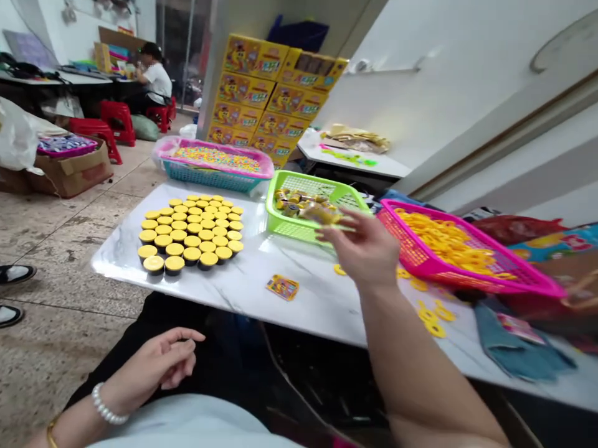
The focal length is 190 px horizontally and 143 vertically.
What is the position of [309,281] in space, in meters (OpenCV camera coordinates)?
(0.016, 0.150, 0.431)

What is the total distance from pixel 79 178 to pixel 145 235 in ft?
4.52

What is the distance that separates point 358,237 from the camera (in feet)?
1.16

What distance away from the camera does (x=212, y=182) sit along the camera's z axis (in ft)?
1.79

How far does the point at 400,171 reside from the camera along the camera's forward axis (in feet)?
5.57

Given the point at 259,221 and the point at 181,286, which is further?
the point at 259,221

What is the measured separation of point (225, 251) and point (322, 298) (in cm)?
21.6

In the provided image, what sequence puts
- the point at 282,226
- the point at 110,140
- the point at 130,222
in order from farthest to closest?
the point at 110,140, the point at 282,226, the point at 130,222

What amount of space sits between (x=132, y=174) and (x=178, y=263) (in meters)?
1.80

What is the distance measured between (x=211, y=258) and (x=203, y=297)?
86mm

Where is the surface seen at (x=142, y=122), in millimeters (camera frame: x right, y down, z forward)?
(-1822, -1710, 1881)

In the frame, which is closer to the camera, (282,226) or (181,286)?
(181,286)

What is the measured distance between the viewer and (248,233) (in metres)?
0.47

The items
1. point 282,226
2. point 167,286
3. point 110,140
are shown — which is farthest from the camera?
point 110,140

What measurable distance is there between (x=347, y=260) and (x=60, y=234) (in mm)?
1453

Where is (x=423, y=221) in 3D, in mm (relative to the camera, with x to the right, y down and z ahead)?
(353, -11, 827)

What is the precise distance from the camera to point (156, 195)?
0.43m

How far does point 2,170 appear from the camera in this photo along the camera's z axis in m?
0.56

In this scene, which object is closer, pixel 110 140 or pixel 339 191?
pixel 339 191

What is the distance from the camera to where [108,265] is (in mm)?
237

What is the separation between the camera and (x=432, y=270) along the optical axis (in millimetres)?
595

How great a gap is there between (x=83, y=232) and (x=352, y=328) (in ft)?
4.58

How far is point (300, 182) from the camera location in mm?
764
